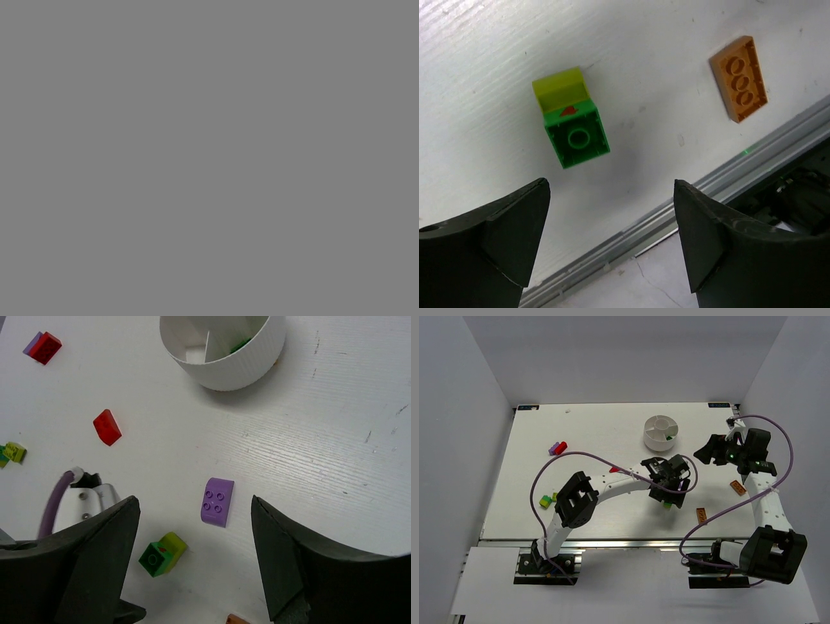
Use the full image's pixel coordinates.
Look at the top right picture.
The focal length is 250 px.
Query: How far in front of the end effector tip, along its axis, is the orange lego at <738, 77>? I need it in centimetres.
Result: approx. 10 cm
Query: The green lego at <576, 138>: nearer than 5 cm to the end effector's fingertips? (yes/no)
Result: yes
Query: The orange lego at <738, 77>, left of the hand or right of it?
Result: right
